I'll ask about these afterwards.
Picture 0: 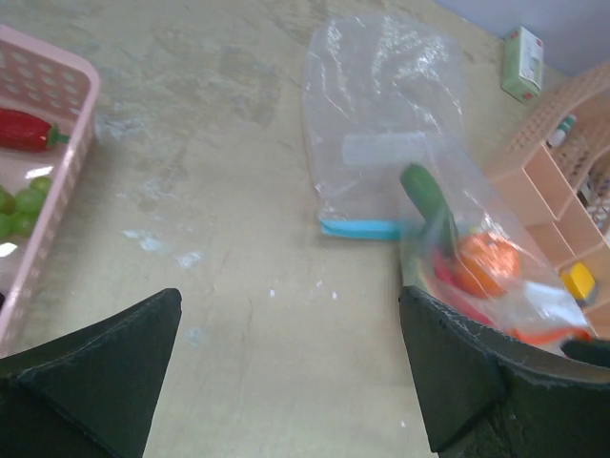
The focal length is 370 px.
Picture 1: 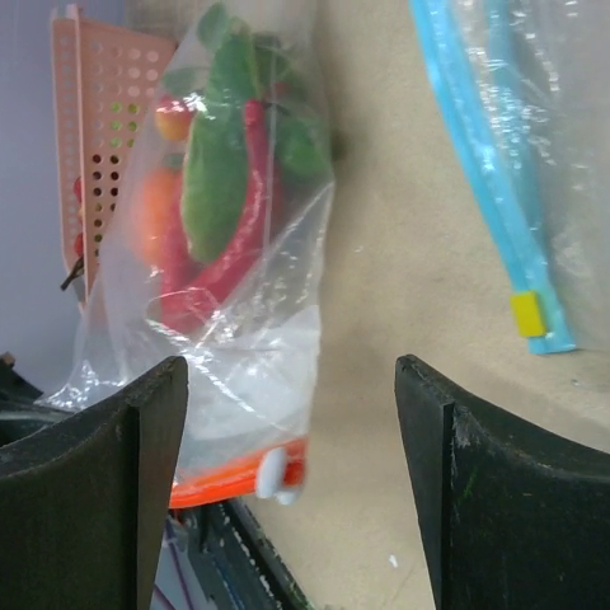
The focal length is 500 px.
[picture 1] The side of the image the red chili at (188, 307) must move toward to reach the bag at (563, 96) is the right.
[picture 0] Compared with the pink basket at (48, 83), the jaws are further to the right in the image.
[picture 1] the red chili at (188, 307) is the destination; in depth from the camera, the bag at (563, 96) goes farther
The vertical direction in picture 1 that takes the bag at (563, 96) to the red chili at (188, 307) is down.
